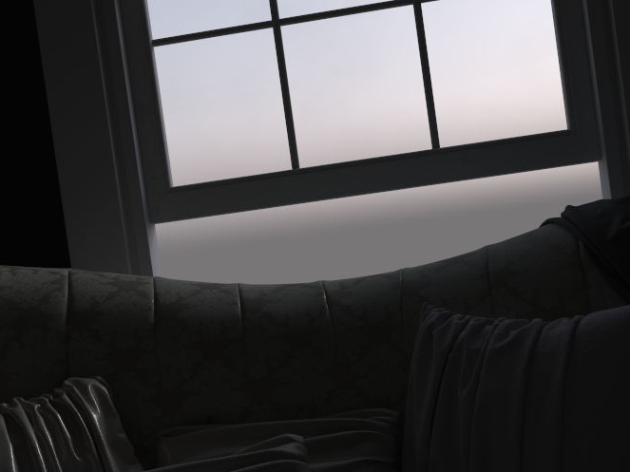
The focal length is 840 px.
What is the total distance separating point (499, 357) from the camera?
160cm

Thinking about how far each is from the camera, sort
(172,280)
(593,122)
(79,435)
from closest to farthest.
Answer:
1. (79,435)
2. (172,280)
3. (593,122)

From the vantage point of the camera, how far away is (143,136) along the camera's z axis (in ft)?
8.52

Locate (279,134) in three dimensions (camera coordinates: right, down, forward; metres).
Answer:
(-0.11, -0.31, 2.59)

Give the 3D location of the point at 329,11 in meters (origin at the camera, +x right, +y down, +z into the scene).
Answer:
(0.04, -0.68, 2.56)

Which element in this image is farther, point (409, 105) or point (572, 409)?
point (409, 105)

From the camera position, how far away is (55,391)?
180cm

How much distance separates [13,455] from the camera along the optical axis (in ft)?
5.35

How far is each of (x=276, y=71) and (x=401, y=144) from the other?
441 millimetres

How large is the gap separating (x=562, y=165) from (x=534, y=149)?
9cm

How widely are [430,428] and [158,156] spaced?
133cm

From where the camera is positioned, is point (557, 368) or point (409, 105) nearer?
point (557, 368)

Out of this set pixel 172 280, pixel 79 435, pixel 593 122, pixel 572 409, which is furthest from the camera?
pixel 593 122

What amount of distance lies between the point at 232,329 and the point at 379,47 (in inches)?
41.6

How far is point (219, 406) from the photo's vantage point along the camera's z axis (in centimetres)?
191

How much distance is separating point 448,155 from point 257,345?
3.02 feet

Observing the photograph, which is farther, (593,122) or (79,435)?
(593,122)

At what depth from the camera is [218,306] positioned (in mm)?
2021

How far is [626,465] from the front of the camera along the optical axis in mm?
1450

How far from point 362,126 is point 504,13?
532 mm

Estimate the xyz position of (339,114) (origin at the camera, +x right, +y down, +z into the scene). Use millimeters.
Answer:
(75, -369, 2571)

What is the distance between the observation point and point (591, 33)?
2422mm

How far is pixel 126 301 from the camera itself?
2018 millimetres
